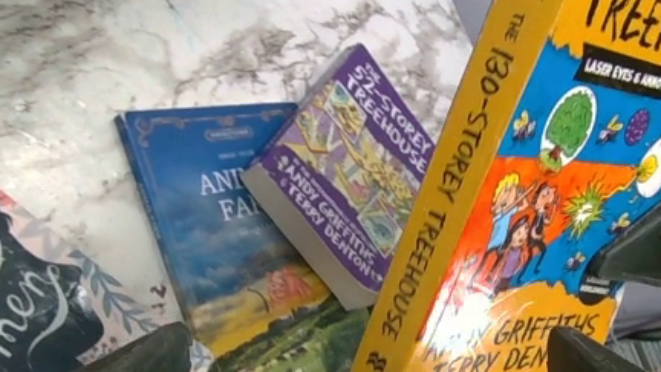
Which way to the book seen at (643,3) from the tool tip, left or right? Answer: Right.
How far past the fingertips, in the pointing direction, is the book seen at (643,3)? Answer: 10.4 cm.
